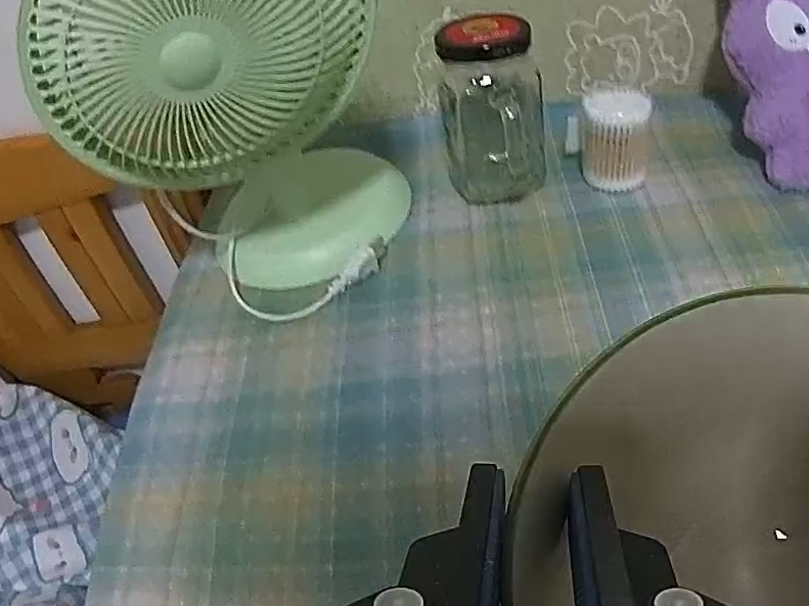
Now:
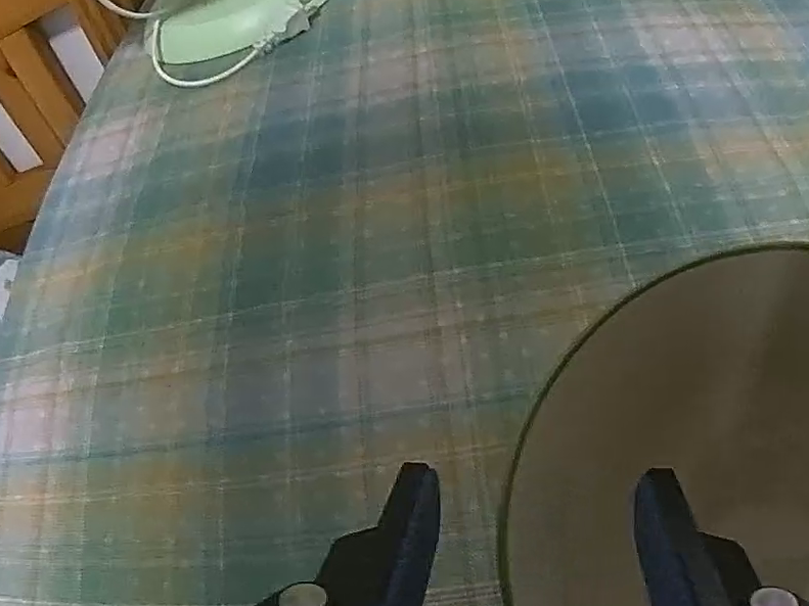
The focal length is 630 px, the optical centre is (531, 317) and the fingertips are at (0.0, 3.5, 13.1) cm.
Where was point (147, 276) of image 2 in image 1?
[248, 518]
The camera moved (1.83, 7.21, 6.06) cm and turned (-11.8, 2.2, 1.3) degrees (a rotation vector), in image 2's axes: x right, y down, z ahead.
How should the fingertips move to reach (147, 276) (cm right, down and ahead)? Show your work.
In image 1: (248, 518)
Lens distortion: too large to triangulate
Depth ≈ 27.3 cm
Right of the camera ≈ -19.2 cm
Down from the camera ≈ -2.0 cm
From the fingertips = (right, down, depth) − fingertips = (-19.2, -2.0, 27.3) − (0.0, 3.5, 13.1) = (-19.2, -5.5, 14.2) cm
If I closed now, would that point be between the fingertips? no
